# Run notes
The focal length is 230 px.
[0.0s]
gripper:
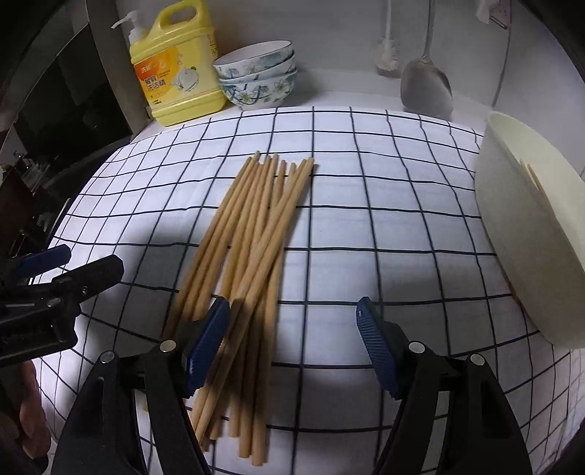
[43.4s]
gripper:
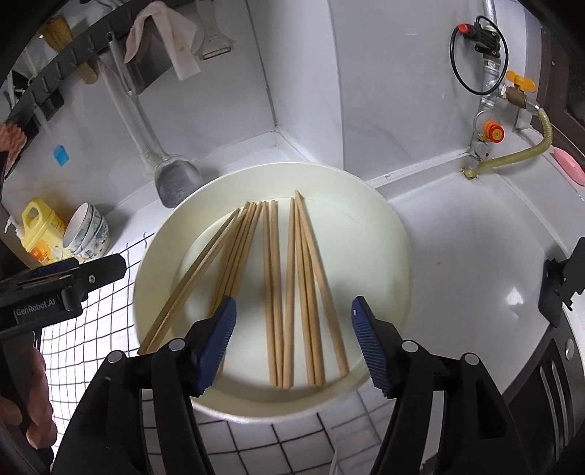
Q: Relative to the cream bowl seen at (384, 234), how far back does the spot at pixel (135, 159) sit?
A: 5.1 in
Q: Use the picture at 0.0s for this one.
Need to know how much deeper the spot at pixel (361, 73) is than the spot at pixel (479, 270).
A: 6.2 in
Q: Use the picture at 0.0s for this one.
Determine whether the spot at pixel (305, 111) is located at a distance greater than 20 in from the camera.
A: no
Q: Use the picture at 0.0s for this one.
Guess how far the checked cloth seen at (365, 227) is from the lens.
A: 6.4 in
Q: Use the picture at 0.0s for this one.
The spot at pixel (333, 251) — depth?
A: 6.0 in
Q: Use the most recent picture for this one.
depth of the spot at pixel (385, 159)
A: 10.8 in
